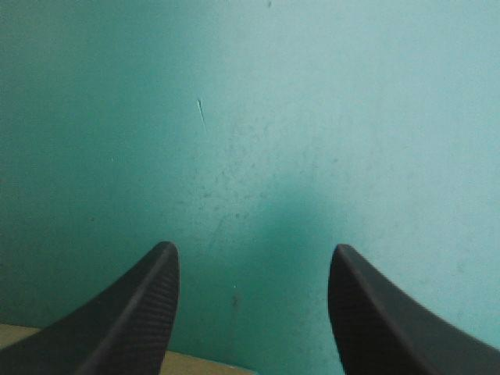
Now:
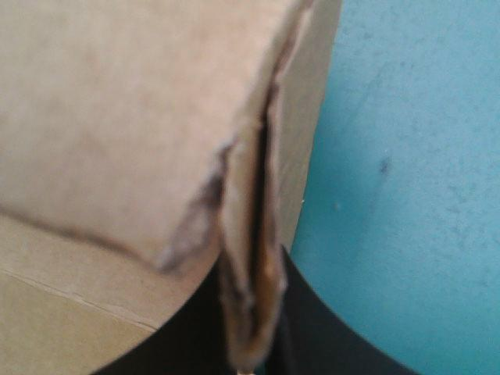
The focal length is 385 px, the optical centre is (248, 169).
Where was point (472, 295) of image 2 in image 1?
out of view
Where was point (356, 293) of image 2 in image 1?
out of view
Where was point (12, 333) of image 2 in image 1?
out of view
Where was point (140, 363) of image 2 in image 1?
on the gripper
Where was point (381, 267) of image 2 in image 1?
out of view
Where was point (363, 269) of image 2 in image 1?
out of view
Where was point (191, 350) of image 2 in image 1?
on the gripper
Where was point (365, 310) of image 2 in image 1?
out of view
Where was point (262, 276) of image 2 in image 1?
on the gripper
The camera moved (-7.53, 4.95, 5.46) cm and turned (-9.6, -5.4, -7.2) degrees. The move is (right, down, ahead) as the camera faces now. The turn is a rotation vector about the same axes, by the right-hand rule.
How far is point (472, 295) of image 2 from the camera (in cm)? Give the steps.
In image 1: out of view, so can't triangulate
Depth ≈ 22.3 cm
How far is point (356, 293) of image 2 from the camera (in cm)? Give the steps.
In image 1: out of view, so can't triangulate
Depth ≈ 23.6 cm
